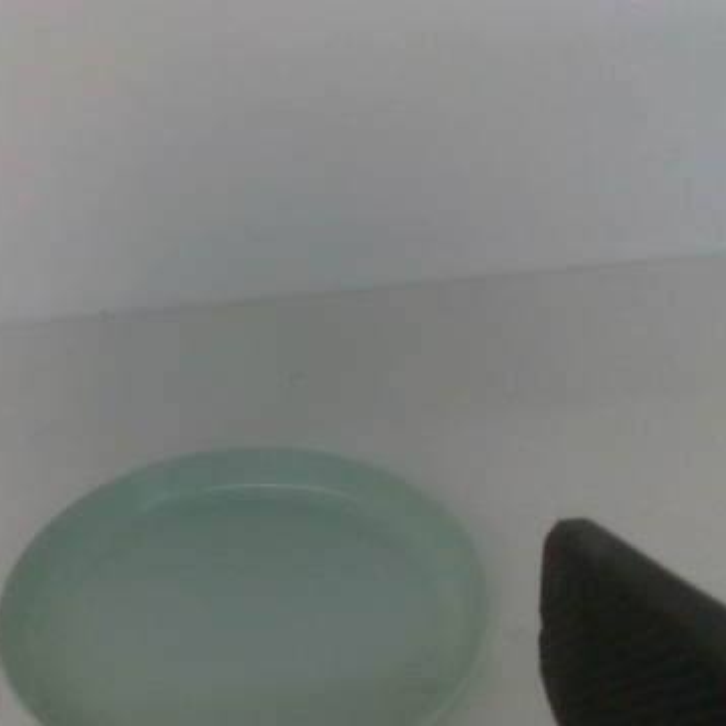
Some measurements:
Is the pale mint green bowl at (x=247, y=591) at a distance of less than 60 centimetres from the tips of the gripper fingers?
Yep.

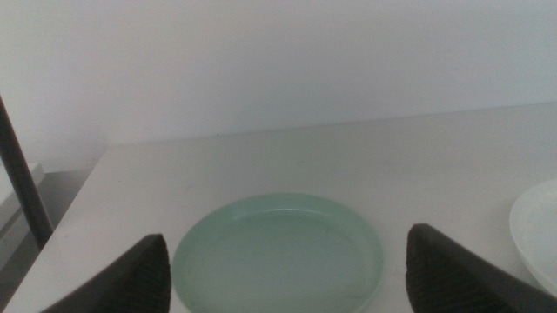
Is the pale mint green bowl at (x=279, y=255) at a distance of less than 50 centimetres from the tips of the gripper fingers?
Yep.

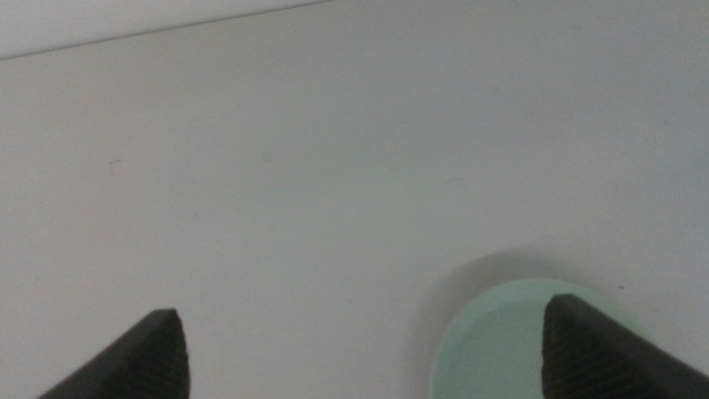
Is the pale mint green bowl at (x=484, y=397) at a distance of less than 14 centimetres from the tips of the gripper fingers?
Nope.

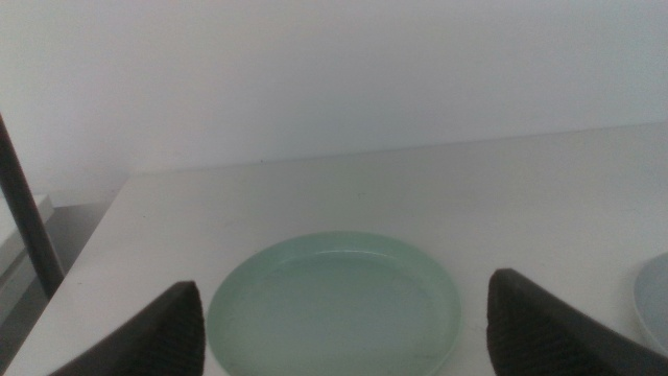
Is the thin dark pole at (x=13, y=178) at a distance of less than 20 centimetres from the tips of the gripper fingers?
Nope.

